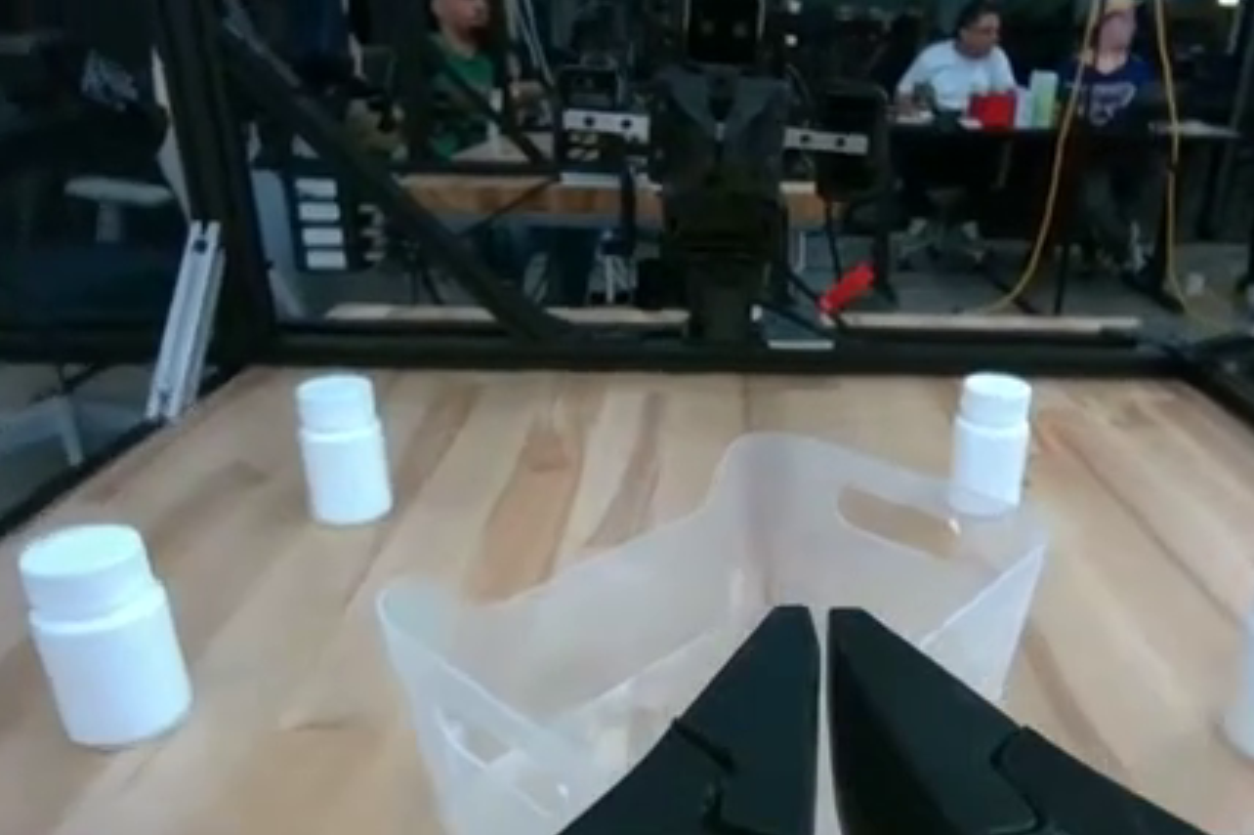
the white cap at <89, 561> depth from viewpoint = 32 cm.
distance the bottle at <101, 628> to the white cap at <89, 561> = 2 cm.
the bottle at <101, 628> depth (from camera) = 32 cm.
